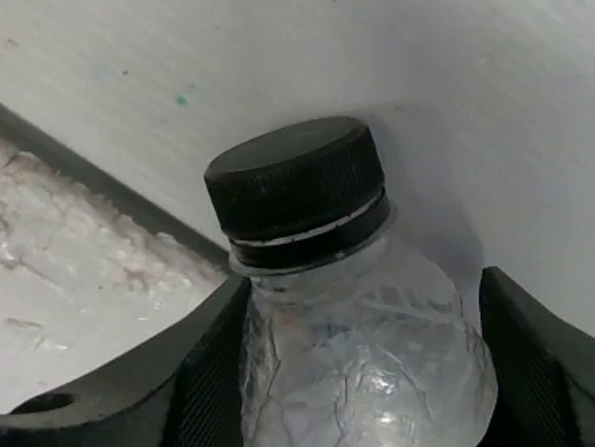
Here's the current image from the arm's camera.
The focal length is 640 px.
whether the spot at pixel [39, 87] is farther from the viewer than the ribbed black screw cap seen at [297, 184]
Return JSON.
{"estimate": true}

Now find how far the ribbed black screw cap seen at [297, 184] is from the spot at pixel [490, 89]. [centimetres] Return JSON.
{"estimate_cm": 4}

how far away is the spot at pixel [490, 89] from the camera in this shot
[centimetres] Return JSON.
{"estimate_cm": 12}

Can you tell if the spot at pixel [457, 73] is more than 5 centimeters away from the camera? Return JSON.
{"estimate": true}

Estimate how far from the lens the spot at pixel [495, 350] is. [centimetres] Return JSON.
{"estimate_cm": 13}

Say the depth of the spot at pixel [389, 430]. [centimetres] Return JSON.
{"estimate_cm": 11}

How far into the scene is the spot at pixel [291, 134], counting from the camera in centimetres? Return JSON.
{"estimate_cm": 13}

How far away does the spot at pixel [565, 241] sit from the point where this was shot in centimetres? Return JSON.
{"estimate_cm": 14}

